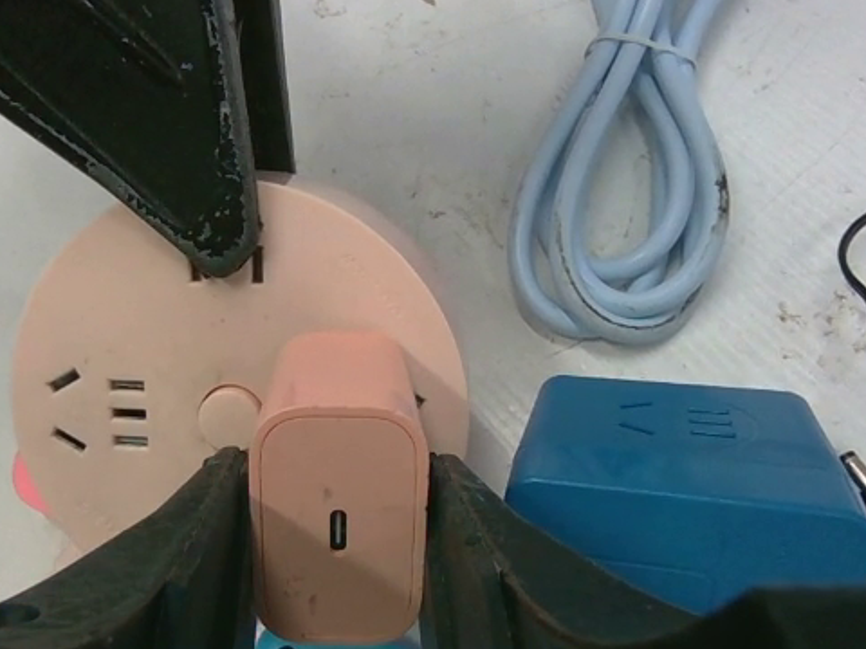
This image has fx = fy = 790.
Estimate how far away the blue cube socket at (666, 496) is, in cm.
12.7
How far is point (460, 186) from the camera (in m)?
0.263
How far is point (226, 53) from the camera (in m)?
0.137
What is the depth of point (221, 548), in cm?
10.6
